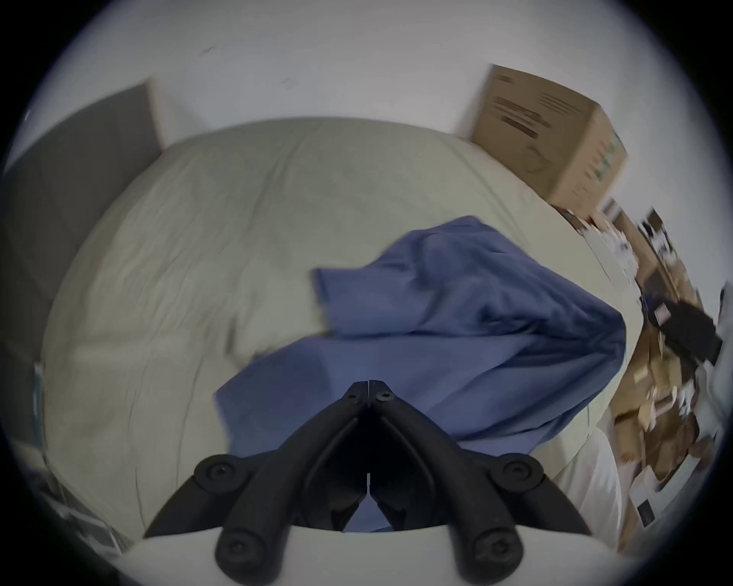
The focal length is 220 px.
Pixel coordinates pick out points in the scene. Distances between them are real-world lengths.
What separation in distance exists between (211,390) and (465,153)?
86.7 cm

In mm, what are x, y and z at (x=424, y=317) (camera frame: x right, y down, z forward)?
(53, 22, 196)

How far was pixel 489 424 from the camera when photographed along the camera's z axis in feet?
0.48

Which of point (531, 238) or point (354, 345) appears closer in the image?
point (354, 345)

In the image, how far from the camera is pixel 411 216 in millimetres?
304

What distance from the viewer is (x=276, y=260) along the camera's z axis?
220mm

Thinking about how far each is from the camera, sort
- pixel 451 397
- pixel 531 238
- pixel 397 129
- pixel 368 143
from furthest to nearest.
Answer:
pixel 397 129, pixel 368 143, pixel 531 238, pixel 451 397

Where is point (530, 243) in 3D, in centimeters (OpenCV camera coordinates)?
(32.3, -9.9, 34.3)

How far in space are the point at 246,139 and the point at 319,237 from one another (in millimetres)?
475

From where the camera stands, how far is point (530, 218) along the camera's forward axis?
41.8 centimetres

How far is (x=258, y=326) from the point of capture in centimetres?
17.8

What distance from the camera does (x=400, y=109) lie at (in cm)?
74.1

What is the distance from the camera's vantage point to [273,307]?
190mm

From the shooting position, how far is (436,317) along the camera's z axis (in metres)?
0.19

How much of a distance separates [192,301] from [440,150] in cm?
71.9

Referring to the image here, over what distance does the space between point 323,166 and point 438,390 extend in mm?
396

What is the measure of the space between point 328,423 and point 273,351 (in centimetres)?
11.7

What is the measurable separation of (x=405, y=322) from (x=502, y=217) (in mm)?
353

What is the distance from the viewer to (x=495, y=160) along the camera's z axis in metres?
0.69

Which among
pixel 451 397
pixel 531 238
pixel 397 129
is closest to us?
pixel 451 397

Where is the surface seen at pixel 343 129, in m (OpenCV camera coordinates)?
(-0.068, -0.487, 0.524)

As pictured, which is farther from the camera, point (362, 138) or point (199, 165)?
point (362, 138)
